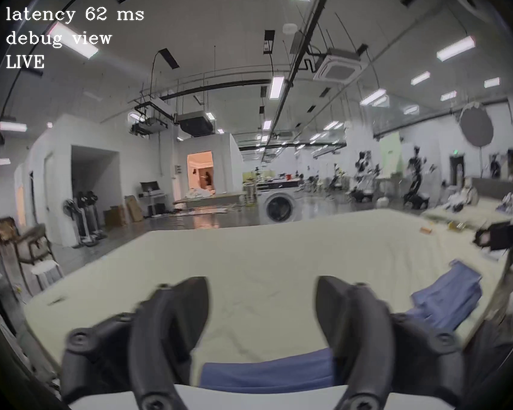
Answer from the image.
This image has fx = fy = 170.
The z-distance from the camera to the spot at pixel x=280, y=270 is 1.8 feet.
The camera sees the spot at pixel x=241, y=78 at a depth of 18.4 feet.
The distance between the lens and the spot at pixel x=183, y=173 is 22.9 feet.
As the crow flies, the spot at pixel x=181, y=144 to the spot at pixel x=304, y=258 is 25.2 feet.
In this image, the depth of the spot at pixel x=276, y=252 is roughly 2.3 feet.
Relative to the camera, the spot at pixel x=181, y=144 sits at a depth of 22.3 feet.
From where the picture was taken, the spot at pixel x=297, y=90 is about 23.1 feet away.
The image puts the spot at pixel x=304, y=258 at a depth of 2.1 feet.
